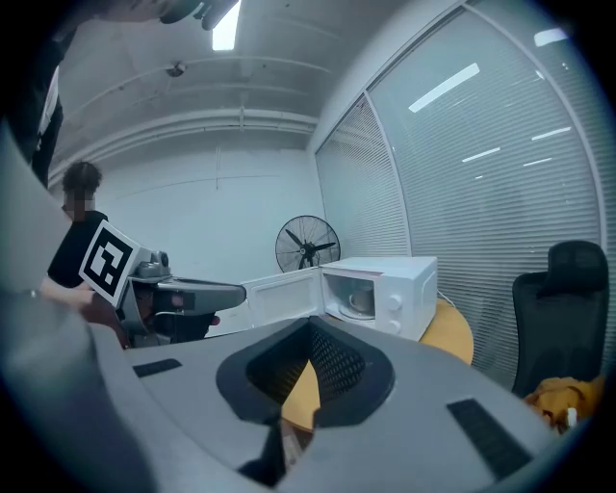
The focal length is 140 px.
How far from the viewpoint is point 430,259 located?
0.456m

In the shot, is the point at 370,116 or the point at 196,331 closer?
the point at 196,331

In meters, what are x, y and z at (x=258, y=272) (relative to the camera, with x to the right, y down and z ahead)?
(-0.628, 0.334, 1.744)

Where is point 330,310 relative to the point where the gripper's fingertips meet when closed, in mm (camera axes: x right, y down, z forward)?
(110, 254, 552)

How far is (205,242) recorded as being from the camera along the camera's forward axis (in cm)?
156.3

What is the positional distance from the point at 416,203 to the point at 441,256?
364 millimetres

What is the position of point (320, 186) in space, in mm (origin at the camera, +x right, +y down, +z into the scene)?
(148, -800, 1864)

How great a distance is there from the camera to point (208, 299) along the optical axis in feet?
0.455

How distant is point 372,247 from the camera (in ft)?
3.907

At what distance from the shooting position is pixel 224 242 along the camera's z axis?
163.9 cm

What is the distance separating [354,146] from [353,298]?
4.351 ft

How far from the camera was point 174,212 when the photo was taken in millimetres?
1437

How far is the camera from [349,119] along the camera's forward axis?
115.0cm

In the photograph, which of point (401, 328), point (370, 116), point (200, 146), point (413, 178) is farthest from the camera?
point (200, 146)

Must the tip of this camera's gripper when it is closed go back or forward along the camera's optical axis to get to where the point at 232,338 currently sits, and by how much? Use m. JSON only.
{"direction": "back", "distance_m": 0.036}

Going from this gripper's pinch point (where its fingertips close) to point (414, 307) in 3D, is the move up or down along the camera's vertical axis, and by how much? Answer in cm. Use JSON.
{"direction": "down", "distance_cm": 10.7}

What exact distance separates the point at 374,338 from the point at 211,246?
76.63 inches

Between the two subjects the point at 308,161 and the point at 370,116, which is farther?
the point at 308,161

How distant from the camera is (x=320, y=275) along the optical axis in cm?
68.2

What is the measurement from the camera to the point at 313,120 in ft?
5.230

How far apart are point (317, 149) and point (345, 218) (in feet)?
3.531

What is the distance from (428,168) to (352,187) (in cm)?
72.3

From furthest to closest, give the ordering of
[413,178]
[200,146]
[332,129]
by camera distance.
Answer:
[200,146] → [332,129] → [413,178]

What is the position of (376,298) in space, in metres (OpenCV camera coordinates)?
(0.222, 0.170, 0.439)

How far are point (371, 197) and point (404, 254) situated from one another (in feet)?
1.759

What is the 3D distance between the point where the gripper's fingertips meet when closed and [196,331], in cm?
16.5

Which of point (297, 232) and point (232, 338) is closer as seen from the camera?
point (232, 338)
